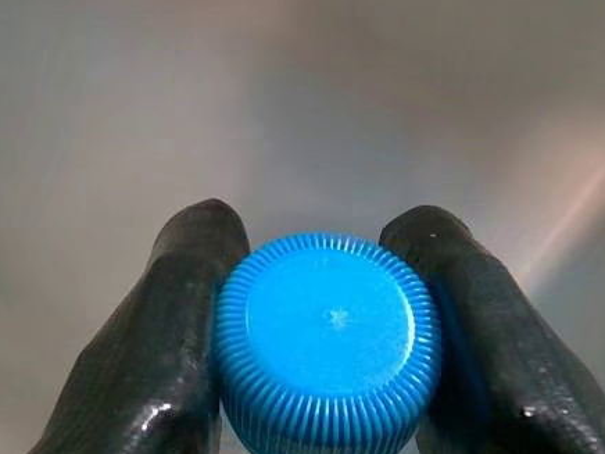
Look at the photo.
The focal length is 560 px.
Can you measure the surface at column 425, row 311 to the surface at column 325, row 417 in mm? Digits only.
19

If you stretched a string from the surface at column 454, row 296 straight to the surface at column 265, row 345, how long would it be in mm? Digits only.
24

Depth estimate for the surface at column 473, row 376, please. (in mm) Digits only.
64

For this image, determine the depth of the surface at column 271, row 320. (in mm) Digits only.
69

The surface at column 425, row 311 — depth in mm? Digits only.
73

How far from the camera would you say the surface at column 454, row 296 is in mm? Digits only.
71

